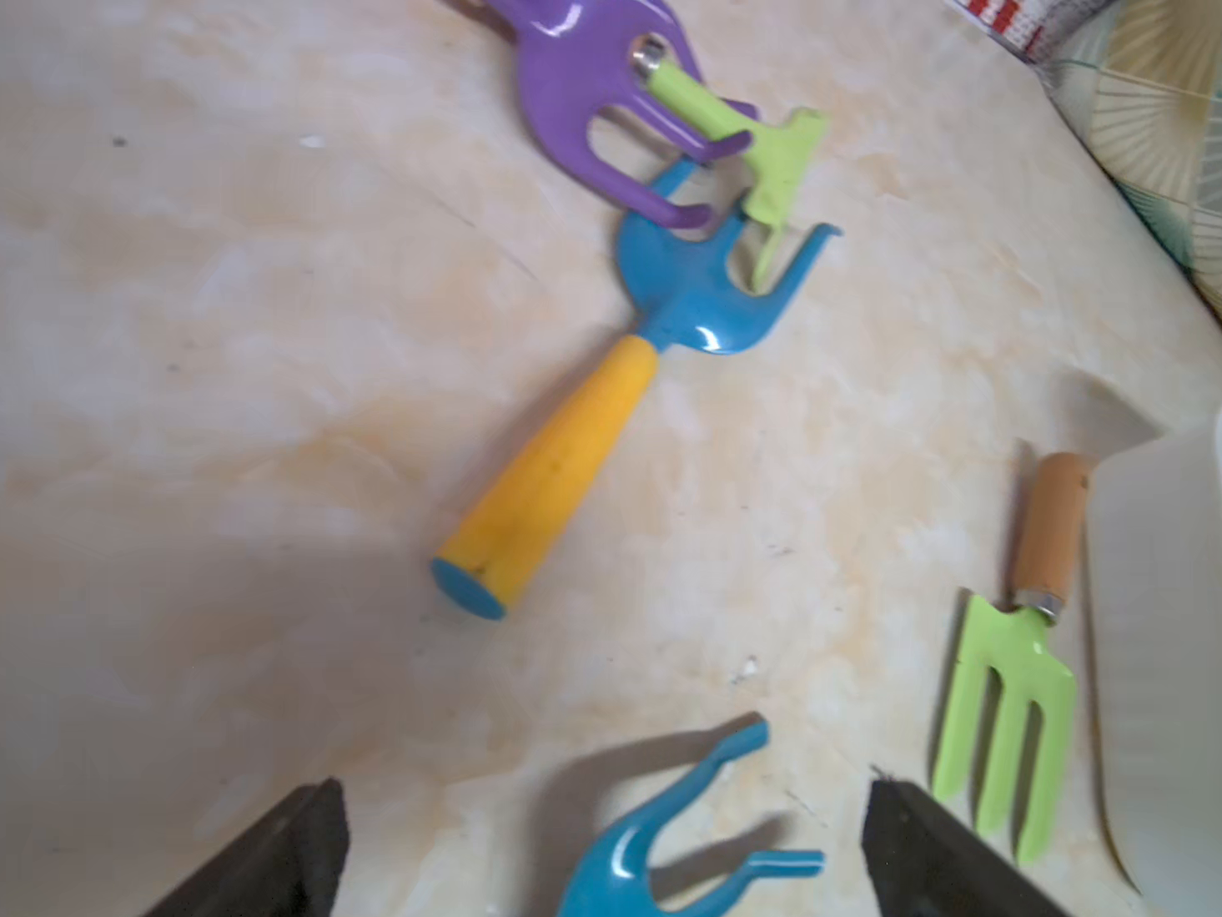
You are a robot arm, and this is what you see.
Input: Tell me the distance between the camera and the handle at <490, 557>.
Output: 15.0 centimetres.
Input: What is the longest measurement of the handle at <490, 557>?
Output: 10.4 centimetres.
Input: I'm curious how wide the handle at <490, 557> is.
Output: 2.2 centimetres.
